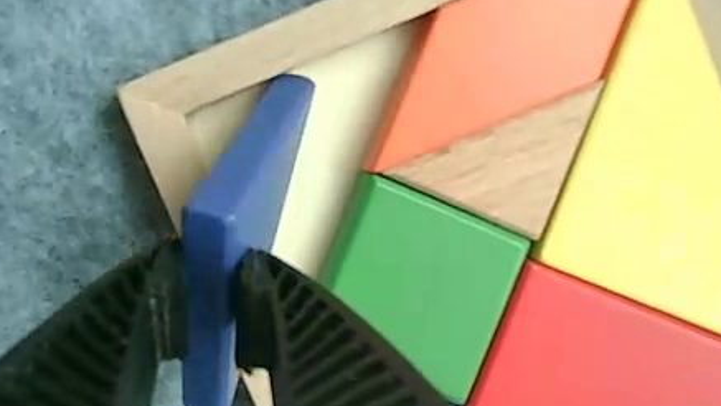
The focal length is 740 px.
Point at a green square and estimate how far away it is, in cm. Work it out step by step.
Location: (419, 266)
Endpoints: (331, 252), (497, 322)
Size in pixels = √((497 − 331)² + (322 − 252)²) = 180 px
True size ≈ 3.5 cm
Depth = focal length × true size / size in pixels = 740 × 3.5 / 180 = 14.4 cm
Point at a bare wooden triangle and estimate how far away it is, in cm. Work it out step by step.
Location: (510, 167)
Endpoints: (493, 128), (539, 237)
Size in pixels = √((539 − 493)² + (237 − 128)²) = 118 px
True size ≈ 2.4 cm
Depth = focal length × true size / size in pixels = 740 × 2.4 / 118 = 15.1 cm
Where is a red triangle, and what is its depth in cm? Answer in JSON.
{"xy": [609, 383], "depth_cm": 15.0}
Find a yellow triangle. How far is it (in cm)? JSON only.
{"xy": [659, 160], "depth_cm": 14.9}
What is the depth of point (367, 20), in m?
0.14
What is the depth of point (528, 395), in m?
0.15
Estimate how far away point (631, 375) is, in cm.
15.0
